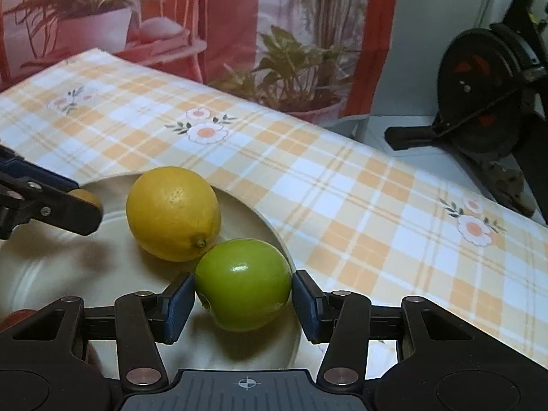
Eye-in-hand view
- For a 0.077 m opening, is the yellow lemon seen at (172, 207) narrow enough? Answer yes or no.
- Yes.
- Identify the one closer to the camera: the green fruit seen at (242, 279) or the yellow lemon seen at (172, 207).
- The green fruit.
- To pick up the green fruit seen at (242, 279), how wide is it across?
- 0.039 m.
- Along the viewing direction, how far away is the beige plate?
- 0.200 m.
